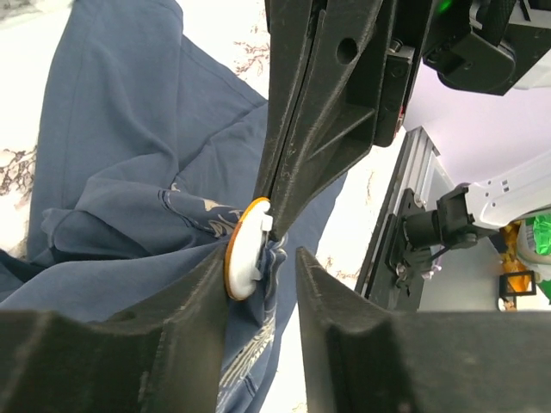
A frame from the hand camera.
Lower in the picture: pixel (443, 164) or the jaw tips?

The jaw tips are lower in the picture.

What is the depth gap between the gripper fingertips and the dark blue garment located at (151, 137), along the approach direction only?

To be level with the dark blue garment located at (151, 137), the gripper must still advance 0.179 meters.

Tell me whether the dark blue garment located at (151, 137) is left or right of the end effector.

The side of the gripper that the dark blue garment located at (151, 137) is on is the left.

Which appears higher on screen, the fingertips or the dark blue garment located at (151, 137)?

The dark blue garment located at (151, 137) is higher in the frame.

